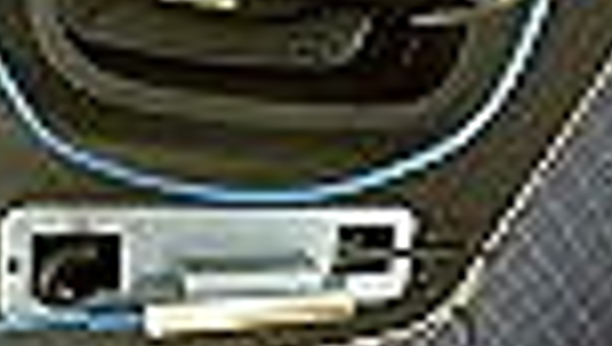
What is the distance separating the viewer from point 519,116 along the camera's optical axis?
432mm

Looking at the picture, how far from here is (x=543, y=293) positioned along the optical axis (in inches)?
41.07

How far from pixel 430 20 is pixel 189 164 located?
124 mm

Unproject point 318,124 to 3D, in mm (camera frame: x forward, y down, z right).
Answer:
(336, -21, 5)

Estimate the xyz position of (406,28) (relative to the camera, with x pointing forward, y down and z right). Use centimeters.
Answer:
(39.7, -7.4, 5.2)

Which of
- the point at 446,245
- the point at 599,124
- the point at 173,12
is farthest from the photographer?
the point at 599,124

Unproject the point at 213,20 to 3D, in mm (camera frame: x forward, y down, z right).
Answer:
(370, -75, -47)

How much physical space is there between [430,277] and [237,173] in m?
0.142

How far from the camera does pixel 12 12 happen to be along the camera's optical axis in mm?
269

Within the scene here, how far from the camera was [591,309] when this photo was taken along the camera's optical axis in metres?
1.113

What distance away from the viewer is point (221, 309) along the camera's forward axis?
315 millimetres

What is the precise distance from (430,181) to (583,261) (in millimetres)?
748

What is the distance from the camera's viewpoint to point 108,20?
0.338 m

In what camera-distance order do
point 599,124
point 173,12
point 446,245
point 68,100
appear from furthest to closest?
point 599,124, point 446,245, point 173,12, point 68,100

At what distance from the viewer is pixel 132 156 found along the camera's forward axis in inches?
12.26

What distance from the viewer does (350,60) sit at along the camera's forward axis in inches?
16.05

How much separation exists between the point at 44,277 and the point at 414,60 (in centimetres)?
21.4

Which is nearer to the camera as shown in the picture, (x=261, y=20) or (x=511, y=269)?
(x=261, y=20)

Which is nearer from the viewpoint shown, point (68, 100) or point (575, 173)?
point (68, 100)

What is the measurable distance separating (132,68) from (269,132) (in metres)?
0.073

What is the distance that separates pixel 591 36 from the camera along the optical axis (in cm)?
45.0

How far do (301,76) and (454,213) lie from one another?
0.120 meters

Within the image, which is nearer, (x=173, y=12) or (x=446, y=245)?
(x=173, y=12)
